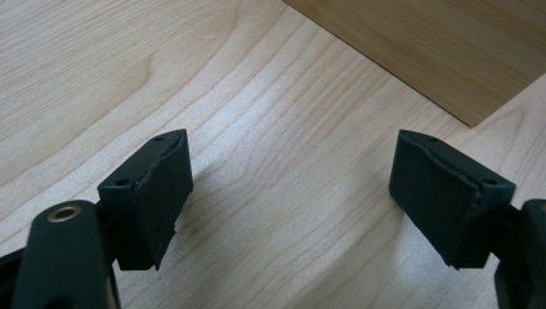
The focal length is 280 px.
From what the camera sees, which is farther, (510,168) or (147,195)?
(510,168)

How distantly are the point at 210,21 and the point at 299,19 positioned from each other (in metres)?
0.044

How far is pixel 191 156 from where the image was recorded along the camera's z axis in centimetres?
10.7

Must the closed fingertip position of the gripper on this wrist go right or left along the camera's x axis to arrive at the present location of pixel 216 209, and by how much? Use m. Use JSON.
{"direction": "left", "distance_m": 0.024}

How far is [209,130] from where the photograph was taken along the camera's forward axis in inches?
4.40

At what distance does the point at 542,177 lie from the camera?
106 millimetres

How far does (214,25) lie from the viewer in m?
0.137

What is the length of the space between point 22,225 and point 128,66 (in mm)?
74

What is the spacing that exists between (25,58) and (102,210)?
0.372 feet

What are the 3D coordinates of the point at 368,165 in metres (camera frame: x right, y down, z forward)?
(0.036, 0.004, 0.106)

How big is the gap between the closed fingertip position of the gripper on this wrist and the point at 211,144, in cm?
2.9

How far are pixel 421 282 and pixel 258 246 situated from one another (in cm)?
5.4

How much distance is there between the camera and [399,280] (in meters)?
0.090

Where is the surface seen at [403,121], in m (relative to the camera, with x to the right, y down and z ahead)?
(0.054, -0.014, 0.115)

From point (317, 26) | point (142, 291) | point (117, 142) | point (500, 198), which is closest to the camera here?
point (500, 198)

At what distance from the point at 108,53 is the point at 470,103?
156mm

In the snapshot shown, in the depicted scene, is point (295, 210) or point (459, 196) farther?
point (295, 210)

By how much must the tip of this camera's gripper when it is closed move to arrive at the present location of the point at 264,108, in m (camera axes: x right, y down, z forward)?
(-0.008, -0.014, 0.009)

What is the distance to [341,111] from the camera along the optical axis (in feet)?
0.382

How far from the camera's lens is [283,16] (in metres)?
0.140

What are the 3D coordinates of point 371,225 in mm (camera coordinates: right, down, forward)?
(34, 25, 97)

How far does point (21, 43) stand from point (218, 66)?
3.75 inches

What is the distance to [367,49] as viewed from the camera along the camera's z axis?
0.126m

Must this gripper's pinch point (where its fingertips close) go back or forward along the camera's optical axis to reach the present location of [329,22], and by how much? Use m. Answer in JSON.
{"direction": "forward", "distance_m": 0.024}

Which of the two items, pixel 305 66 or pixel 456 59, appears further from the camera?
pixel 305 66

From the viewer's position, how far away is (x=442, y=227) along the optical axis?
71mm

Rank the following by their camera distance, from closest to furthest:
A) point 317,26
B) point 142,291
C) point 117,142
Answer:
point 142,291, point 117,142, point 317,26
